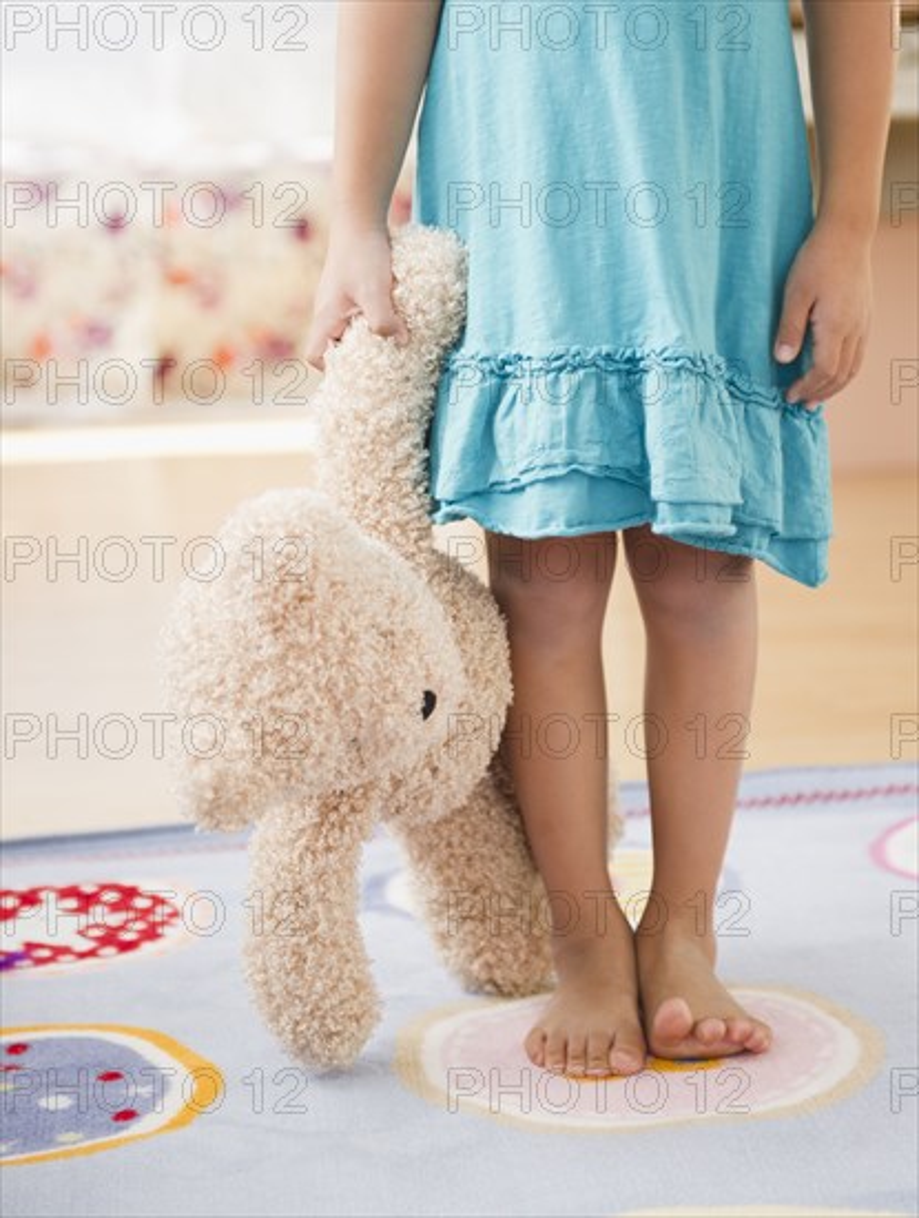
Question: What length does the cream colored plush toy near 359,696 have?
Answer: 0.47 meters

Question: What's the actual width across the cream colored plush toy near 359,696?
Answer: 0.26 meters

